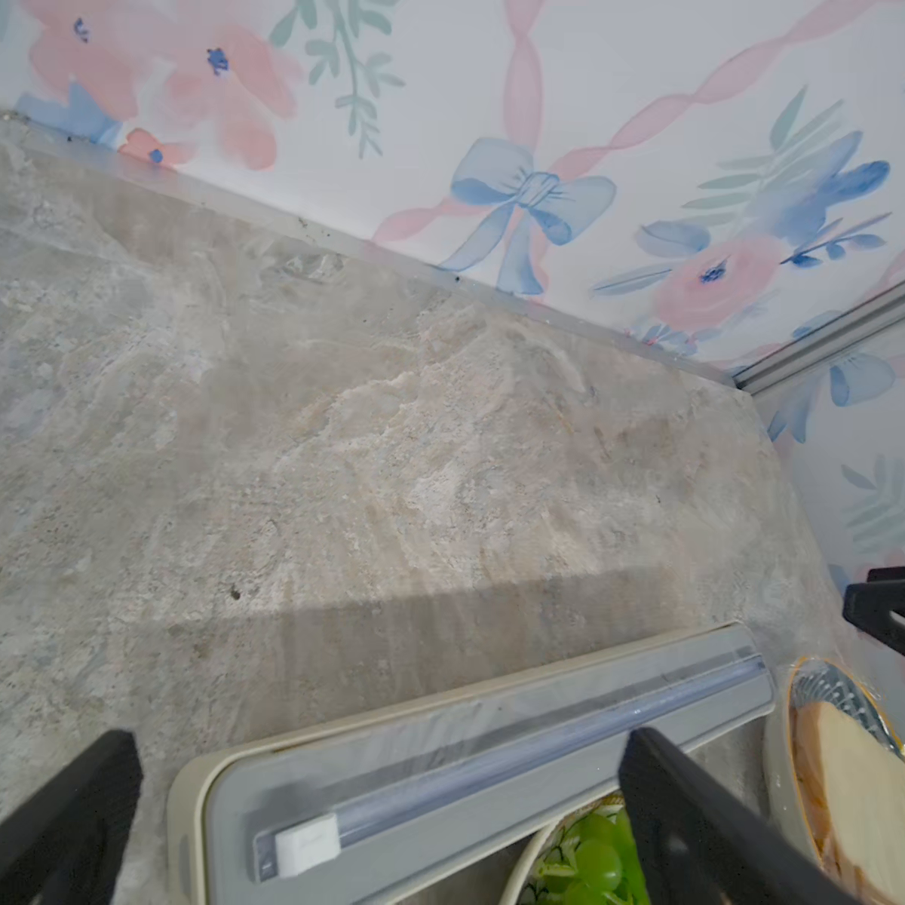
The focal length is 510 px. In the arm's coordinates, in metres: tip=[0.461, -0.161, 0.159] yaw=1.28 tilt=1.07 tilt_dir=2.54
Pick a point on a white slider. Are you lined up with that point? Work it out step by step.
White slider: pixel (305, 848)
Going straight down, the gripper lands at: (251, 757)
Error right in the image: about 0.017 m
Error up in the image: about -0.022 m
Image right, in the arm's axes = (cos(yaw), sin(yaw)) = (cos(1.28), sin(1.28)) = (0.287, 0.958)
Image up, in the arm's axes = (-sin(yaw), cos(yaw)) = (-0.958, 0.287)
Move = error right * image right + error up * image up = 0.017 * (0.287, 0.958) + (-0.022) * (-0.958, 0.287) = (0.026, 0.010) m
Goal = tip + move = (0.461, -0.161) + (0.026, 0.010) = (0.487, -0.151) m
Distance to move = sqrt(0.026^2 + 0.010^2) = 0.028 m
Lined up (within 0.02 m)? 0.028 >= 0.02, so no
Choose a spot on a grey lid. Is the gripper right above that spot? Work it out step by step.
Grey lid: pixel (415, 752)
Going straight down, the gripper lands at: (251, 757)
Error right in the image: about 0.060 m
Error up in the image: about 0.002 m
Image right, in the arm's axes = (cos(yaw), sin(yaw)) = (cos(1.28), sin(1.28)) = (0.287, 0.958)
Image up, in the arm's axes = (-sin(yaw), cos(yaw)) = (-0.958, 0.287)
Move = error right * image right + error up * image up = 0.060 * (0.287, 0.958) + 0.002 * (-0.958, 0.287) = (0.015, 0.058) m
Goal = tip + move = (0.461, -0.161) + (0.015, 0.058) = (0.476, -0.103) m
Distance to move = sqrt(0.015^2 + 0.058^2) = 0.060 m
Lined up (within 0.02 m)? 0.060 >= 0.02, so no
